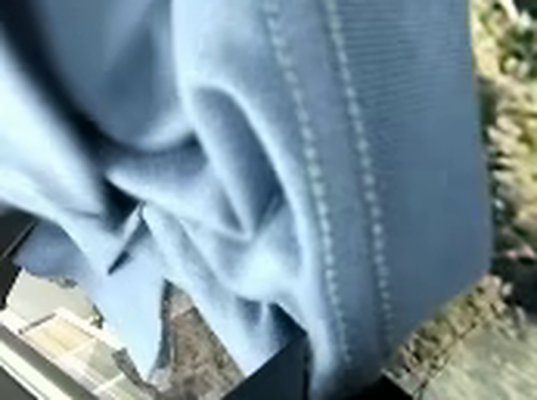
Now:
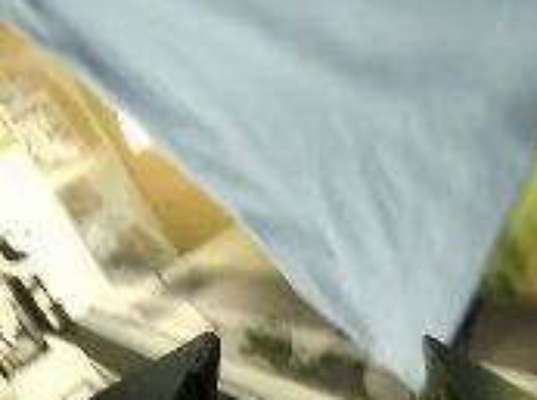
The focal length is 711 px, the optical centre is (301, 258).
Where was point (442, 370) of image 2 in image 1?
on the gripper
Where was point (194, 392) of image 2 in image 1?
on the gripper
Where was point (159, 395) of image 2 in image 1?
on the gripper
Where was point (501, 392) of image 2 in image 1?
on the gripper
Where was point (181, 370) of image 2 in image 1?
on the gripper
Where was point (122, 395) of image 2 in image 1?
on the gripper
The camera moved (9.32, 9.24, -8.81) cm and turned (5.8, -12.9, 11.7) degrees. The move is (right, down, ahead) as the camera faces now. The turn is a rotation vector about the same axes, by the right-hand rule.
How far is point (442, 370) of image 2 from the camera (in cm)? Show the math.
Same point in image 1: it moves with the camera, so can't triangulate
Depth by eye ≈ 14.6 cm
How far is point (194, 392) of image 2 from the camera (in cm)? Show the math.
Same point in image 1: it moves with the camera, so can't triangulate
Depth by eye ≈ 14.3 cm
